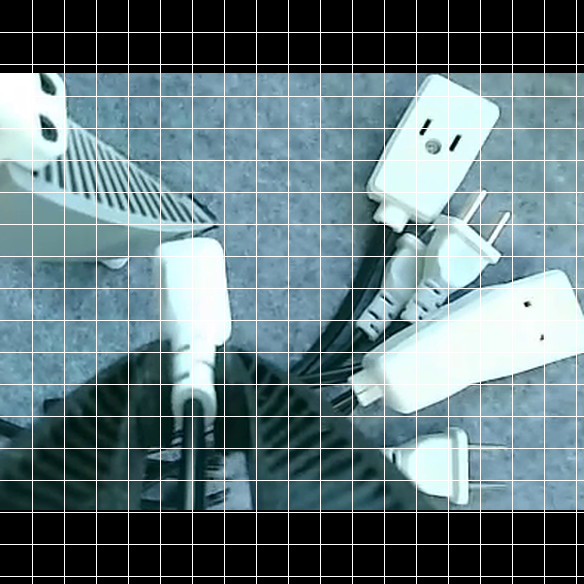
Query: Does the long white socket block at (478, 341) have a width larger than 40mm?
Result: no
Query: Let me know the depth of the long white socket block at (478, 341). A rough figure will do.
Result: 195mm.
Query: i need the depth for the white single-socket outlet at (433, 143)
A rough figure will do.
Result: Somewhere near 237mm.
